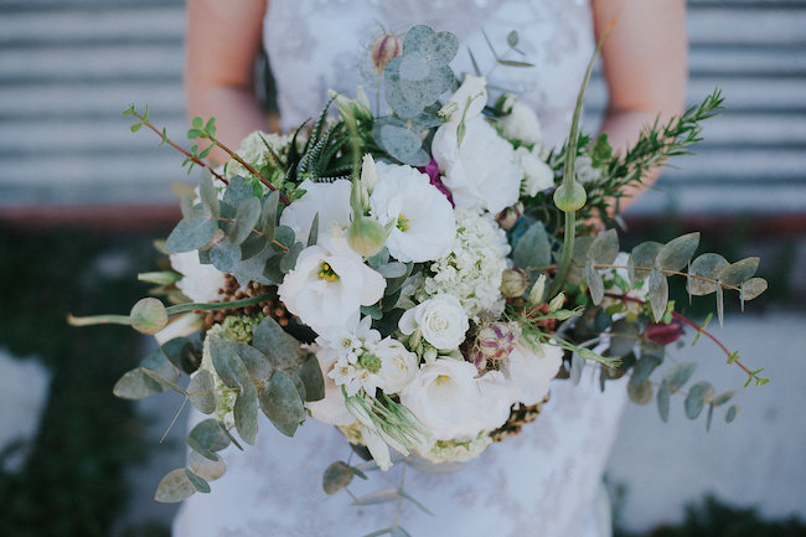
**Range to the white flower cluster near (471, 266)?**
61.5 cm

**For this image, determine the depth of the white lisianthus flower near (330, 287).**
57.8 cm

**From the camera's point of view, is the bridal bouquet more than 120 cm away? Yes or no?**
No

**Does the gap between the lens and the green leaf near (282, 403) exceed 30 cm? Yes or no?**
Yes

